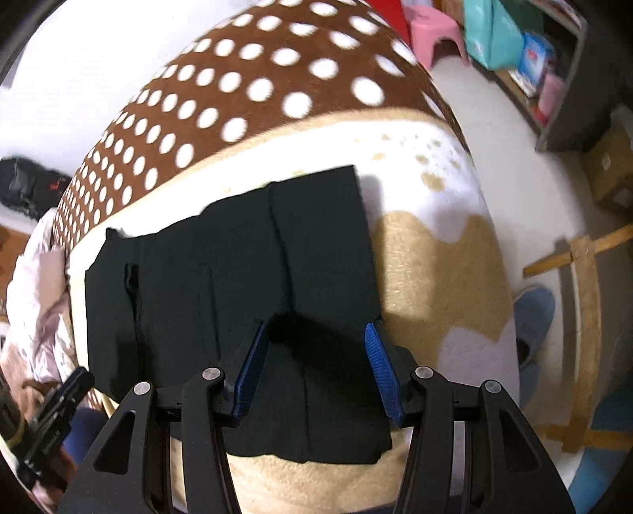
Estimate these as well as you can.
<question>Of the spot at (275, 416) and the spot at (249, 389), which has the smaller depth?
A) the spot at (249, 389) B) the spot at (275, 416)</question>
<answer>A)</answer>
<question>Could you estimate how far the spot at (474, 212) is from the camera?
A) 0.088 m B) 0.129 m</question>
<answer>B)</answer>
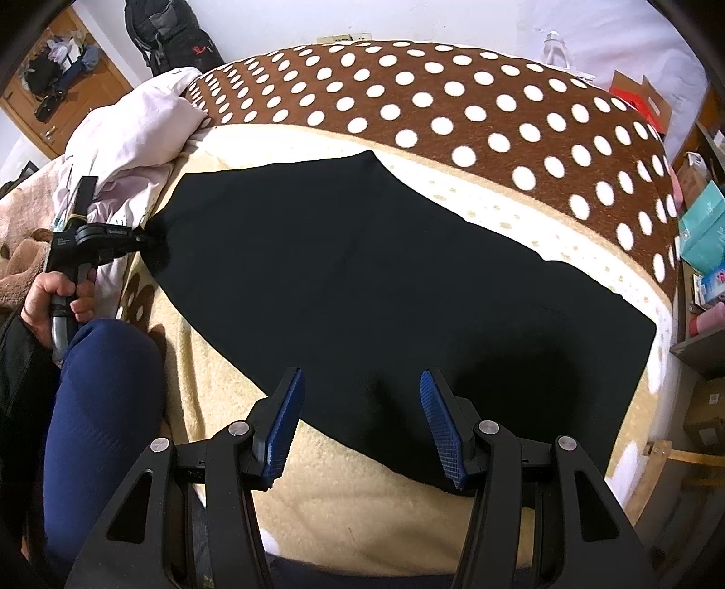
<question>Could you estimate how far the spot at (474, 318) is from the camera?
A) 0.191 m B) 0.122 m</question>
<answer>A)</answer>
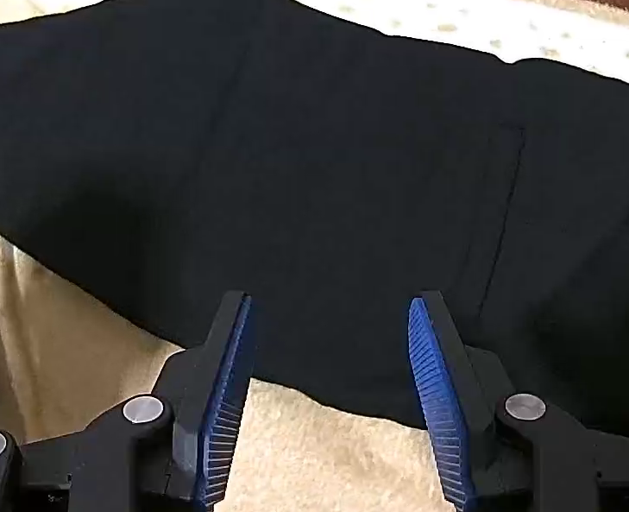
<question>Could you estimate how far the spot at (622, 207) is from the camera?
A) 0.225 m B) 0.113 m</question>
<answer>A)</answer>
